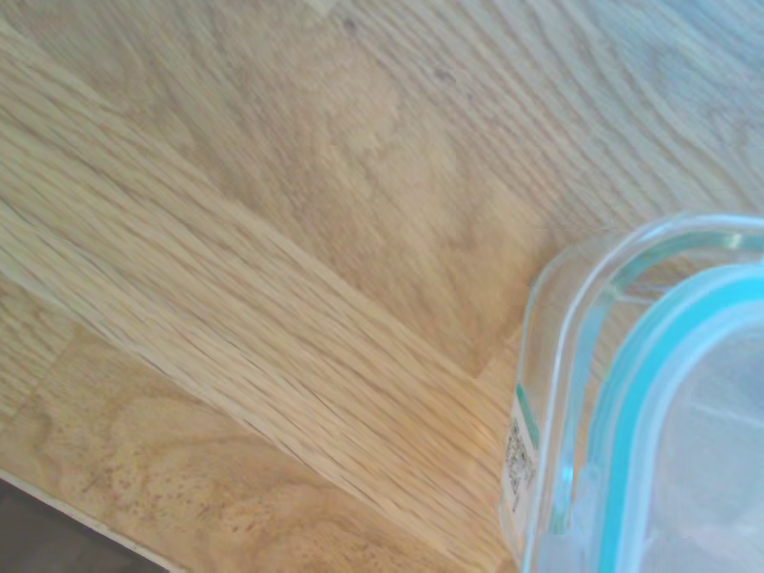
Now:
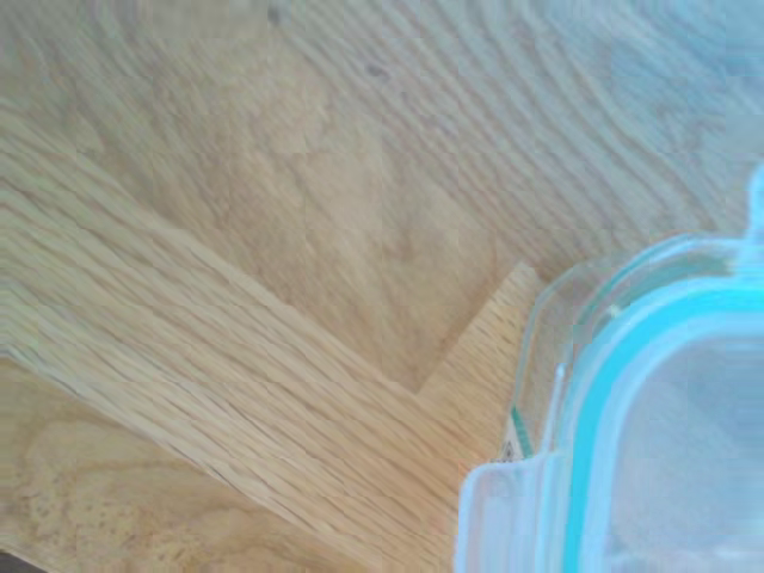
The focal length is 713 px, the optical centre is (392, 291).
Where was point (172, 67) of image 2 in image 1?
[258, 70]
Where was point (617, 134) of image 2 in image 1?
[669, 132]
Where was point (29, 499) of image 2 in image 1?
[112, 471]
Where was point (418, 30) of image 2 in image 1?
[483, 34]
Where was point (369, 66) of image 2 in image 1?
[436, 70]
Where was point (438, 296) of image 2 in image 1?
[497, 286]
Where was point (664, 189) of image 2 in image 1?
[713, 185]
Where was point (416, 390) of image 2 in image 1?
[476, 374]
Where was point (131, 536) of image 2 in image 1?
[210, 507]
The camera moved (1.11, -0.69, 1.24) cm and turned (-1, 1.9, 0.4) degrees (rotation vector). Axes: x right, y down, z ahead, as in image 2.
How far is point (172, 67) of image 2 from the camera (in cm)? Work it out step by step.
In image 1: (258, 70)
Lens distortion: small
With the camera's turn undone = (258, 70) rotated by (1, -1.9, -0.4) degrees = (231, 56)
Disparity in x = 231 - 172 = 59 px
Pixels from centre = 231 - 392 = -161 px
Depth = (focal length × move right - pixels from centre × move ahead) / disparity = (713 × 1.11 - (-161) × 1.24) / 59 = (791.43 - (-199.64)) / 59 = 991.07 / 59 = 16.8 cm
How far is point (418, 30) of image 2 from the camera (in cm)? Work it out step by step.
In image 1: (483, 34)
Lens distortion: small
With the camera's turn undone = (483, 34) rotated by (1, -1.9, -0.4) degrees = (458, 20)
Disparity in x = 458 - 418 = 40 px
Pixels from centre = 458 - 392 = 66 px
Depth = (focal length × move right - pixels from centre × move ahead) / disparity = (713 × 1.11 - 66 × 1.24) / 40 = (791.43 - 81.84) / 40 = 709.59 / 40 = 17.7 cm
